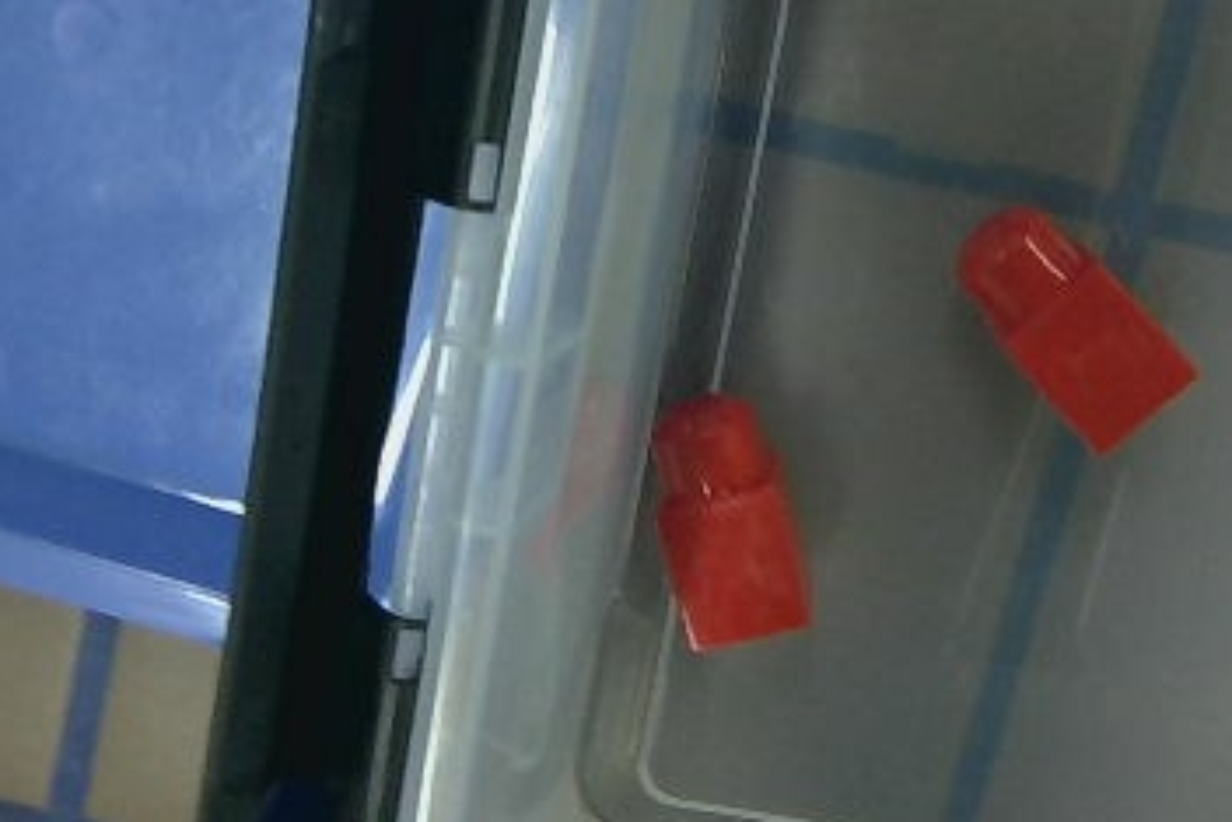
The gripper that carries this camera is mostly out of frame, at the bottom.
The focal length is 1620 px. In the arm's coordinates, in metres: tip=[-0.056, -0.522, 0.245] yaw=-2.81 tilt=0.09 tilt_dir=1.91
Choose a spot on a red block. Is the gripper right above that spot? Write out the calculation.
Red block: at (1069, 320)
Spot straight below the gripper: (774, 265)
Offset right in the image ≈ 0.067 m
Offset up in the image ≈ -0.008 m
Image right, in the arm's axes = (cos(yaw), sin(yaw)) = (cos(-2.81), sin(-2.81)) = (-0.946, -0.326)
Image up, in the arm's axes = (-sin(yaw), cos(yaw)) = (0.326, -0.946)
Move = offset right × image right + offset up × image up = 0.067 × (-0.946, -0.326) + (-0.008) × (0.326, -0.946) = (-0.066, -0.014) m
Goal = tip + move = (-0.056, -0.522) + (-0.066, -0.014) = (-0.122, -0.536) m
Length of the move = √((-0.066)² + (-0.014)²) = 0.067 m
Lined up (within 0.02 m)? 0.067 ≥ 0.02, so no
